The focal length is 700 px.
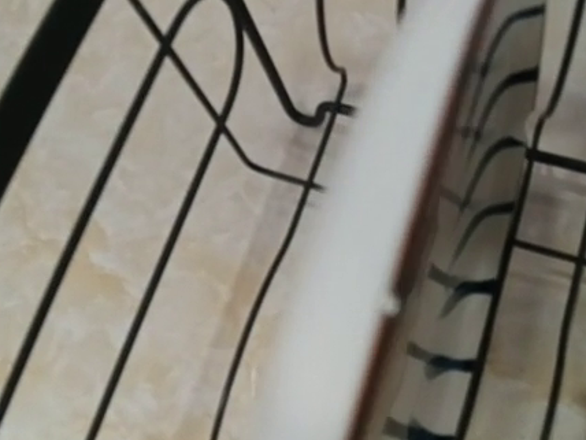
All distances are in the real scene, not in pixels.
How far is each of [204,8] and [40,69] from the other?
0.649ft

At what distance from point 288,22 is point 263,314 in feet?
0.452

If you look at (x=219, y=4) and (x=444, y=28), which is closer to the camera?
(x=444, y=28)

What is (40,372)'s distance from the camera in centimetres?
28.3

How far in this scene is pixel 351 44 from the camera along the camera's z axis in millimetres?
311

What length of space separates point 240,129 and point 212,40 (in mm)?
51

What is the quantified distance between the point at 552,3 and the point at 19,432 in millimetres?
302

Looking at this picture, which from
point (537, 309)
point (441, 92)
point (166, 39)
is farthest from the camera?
point (537, 309)

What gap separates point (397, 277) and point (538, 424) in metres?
0.205

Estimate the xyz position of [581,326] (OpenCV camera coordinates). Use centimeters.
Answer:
(10.9, 4.1, 25.4)

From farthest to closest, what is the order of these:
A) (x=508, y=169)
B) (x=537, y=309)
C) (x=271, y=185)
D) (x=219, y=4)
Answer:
(x=219, y=4), (x=271, y=185), (x=537, y=309), (x=508, y=169)

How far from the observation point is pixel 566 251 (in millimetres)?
265

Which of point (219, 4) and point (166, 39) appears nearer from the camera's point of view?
point (166, 39)

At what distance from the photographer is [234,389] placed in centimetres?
26.8

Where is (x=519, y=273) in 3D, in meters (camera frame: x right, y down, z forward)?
(0.088, 0.021, 0.265)

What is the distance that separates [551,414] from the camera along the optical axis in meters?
0.246

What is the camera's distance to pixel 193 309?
28.2cm

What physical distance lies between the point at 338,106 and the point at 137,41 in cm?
10.9

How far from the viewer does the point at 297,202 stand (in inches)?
11.42

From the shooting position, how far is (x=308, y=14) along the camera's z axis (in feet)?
1.051

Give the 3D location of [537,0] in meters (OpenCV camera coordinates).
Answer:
(0.063, -0.056, 0.170)

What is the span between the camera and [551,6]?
303 millimetres

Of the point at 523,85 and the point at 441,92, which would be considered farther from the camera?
the point at 523,85
